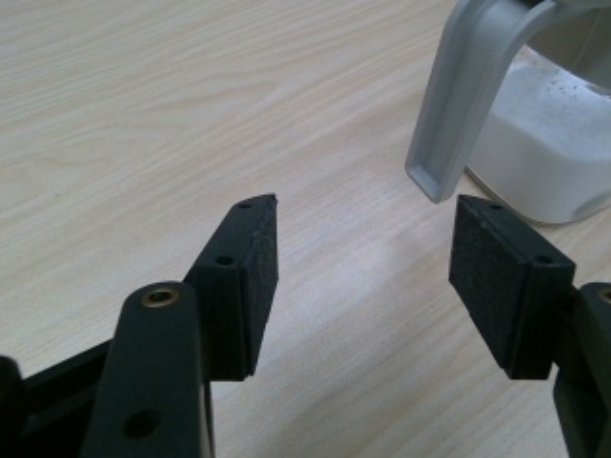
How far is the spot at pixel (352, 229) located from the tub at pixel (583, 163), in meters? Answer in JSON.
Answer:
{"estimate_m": 0.090}
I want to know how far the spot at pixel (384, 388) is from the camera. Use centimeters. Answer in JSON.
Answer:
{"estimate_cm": 13.6}
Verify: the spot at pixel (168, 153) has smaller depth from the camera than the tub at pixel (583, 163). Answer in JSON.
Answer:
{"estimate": false}
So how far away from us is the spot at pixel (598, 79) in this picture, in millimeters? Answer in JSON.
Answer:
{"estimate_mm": 113}
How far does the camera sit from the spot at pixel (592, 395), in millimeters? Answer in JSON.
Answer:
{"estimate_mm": 65}
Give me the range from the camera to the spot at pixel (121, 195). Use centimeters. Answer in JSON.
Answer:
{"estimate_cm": 19.0}
